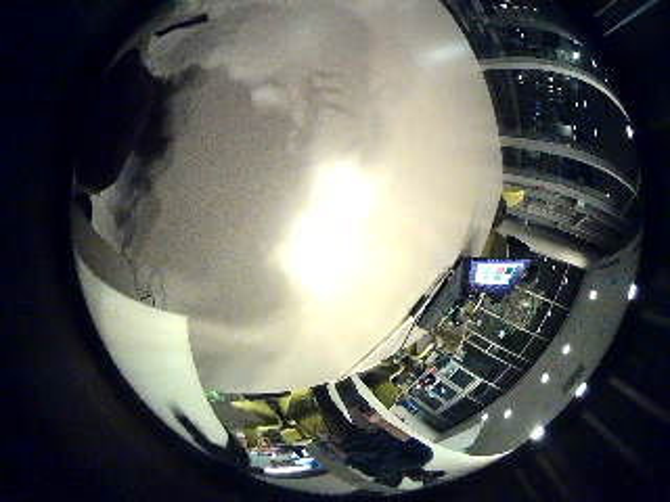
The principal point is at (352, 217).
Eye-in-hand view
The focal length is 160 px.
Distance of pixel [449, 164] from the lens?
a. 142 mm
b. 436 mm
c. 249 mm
c
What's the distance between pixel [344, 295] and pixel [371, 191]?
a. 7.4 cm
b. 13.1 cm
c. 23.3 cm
b
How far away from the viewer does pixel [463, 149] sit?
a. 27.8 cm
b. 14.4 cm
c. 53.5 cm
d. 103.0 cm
a
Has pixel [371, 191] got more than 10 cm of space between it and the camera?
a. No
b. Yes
b
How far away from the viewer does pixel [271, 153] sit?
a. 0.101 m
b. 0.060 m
a
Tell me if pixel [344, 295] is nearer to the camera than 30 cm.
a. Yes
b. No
a
